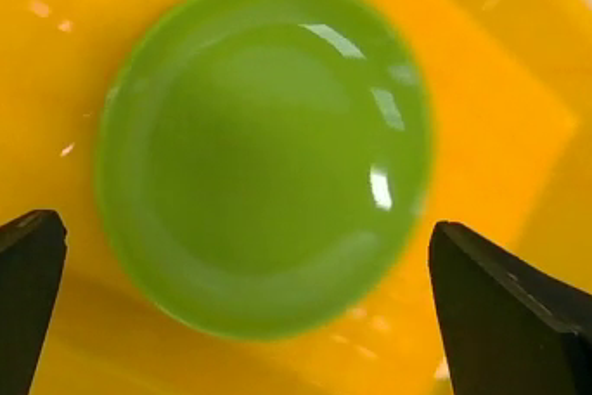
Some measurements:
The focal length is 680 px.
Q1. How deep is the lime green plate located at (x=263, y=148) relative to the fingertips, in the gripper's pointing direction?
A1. 9.9 cm

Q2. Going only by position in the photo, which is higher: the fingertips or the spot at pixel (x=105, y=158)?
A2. the spot at pixel (x=105, y=158)

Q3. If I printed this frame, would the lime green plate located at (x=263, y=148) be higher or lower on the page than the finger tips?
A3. higher

